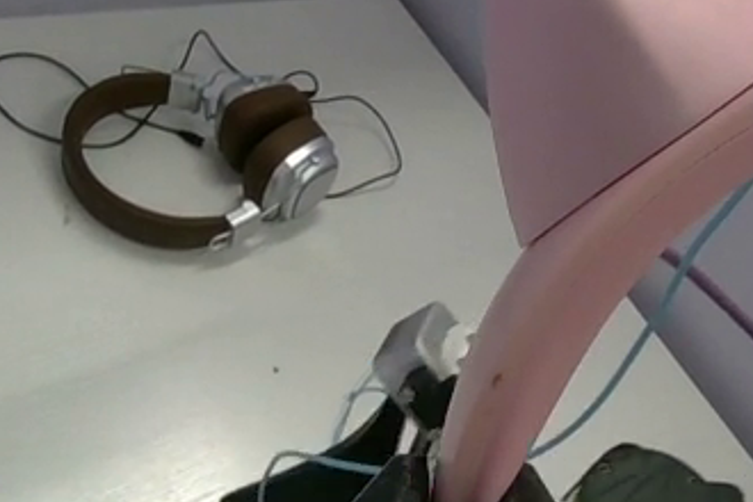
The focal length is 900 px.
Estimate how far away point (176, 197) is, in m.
0.67
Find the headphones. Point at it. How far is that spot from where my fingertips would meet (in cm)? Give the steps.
Where the fingertips would meet: at (462, 475), depth ≈ 14.9 cm
Headphones: at (265, 131), depth ≈ 67.8 cm
Forward = object depth - fingertip depth = 67.8 - 14.9 = 52.9 cm
Right of the fingertips ≈ -17.0 cm
Down from the fingertips ≈ -20.4 cm
Straight-line distance = √(forward² + right² + down²) = √(52.9² + (-17.0)² + (-20.4)²) = 59.2 cm
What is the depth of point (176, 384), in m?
0.60
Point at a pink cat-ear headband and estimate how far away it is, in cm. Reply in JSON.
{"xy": [656, 78], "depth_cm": 11.2}
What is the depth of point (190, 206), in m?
0.68
